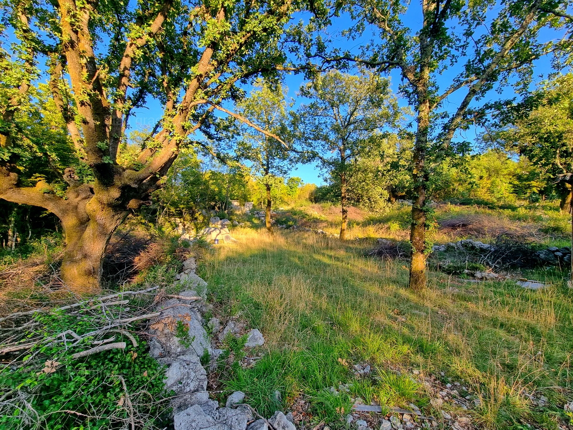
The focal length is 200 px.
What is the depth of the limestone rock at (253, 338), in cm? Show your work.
Endpoints: (244, 343), (263, 343)
Physical size ≈ 29.1 cm
Size in pixels = 263 - 244 = 19 px
Depth = focal length × physical size / size in pixels = 200 × 29.1 / 19 = 306.3 cm
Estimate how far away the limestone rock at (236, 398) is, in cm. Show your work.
Endpoints: (226, 402), (244, 395)
Physical size ≈ 21.0 cm
Size in pixels = √((244 - 226)² + (402 - 395)²) = 19 px
Depth = focal length × physical size / size in pixels = 200 × 21.0 / 19 = 221.1 cm
